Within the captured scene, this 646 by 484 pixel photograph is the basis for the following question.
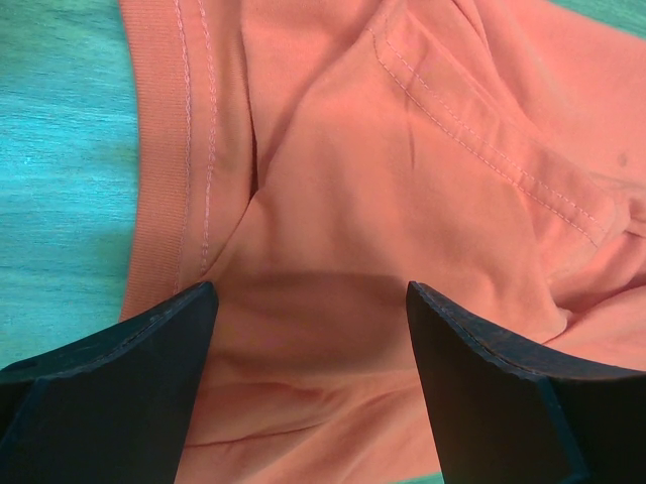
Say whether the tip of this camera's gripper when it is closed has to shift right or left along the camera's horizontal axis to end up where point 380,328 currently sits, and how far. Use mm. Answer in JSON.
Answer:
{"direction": "right", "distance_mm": 27}

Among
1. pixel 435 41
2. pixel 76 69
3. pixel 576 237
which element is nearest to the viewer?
pixel 76 69

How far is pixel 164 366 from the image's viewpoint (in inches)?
4.05

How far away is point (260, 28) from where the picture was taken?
0.450ft

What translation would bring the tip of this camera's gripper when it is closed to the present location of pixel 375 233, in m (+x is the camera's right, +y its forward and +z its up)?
(0.025, 0.004, 0.022)

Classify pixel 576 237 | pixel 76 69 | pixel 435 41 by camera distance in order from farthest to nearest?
pixel 576 237 > pixel 435 41 > pixel 76 69

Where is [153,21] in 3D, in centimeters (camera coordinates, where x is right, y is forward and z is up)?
(-5.7, 12.9, 7.5)

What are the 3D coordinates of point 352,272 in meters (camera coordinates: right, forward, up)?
(0.010, 0.153, -0.010)

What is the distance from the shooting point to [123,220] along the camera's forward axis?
139 mm

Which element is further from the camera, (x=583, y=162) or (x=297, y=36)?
(x=583, y=162)

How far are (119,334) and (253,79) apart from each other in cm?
9.4

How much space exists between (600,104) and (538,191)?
5.7cm

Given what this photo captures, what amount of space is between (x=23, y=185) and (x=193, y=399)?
0.294 ft

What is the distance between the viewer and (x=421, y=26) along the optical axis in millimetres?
153

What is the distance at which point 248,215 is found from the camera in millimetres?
145

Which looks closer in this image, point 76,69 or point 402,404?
point 76,69

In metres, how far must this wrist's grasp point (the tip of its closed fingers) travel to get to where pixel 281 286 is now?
0.01

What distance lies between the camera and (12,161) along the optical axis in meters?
0.13

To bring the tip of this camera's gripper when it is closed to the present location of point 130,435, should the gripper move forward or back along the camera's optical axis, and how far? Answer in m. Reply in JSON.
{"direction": "back", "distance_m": 0.064}

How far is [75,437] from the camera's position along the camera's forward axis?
0.07 metres

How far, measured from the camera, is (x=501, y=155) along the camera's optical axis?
167 millimetres

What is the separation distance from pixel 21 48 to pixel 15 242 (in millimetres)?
61

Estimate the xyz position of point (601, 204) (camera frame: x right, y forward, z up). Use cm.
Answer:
(12.4, 17.6, 2.0)

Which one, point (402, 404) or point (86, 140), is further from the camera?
point (402, 404)

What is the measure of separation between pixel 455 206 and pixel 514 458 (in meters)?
0.11

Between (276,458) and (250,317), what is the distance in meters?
0.06

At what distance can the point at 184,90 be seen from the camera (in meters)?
0.14
